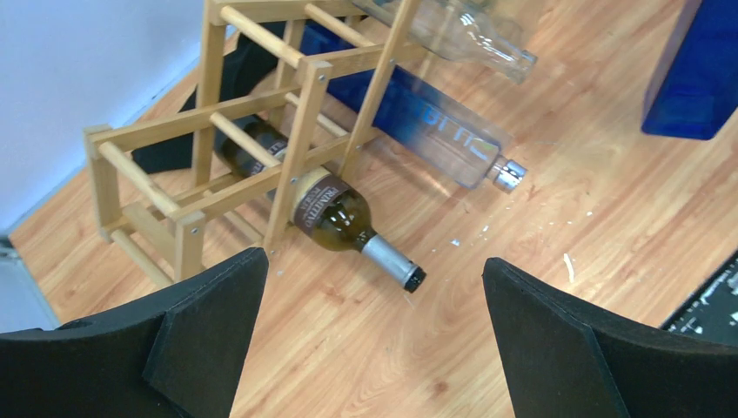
sideways alignment to the green wine bottle - Left: 0.050m
left/right shift for the wine rack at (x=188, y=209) - Left: 0.140m
fingertip approach offset of the wine rack - 0.096m
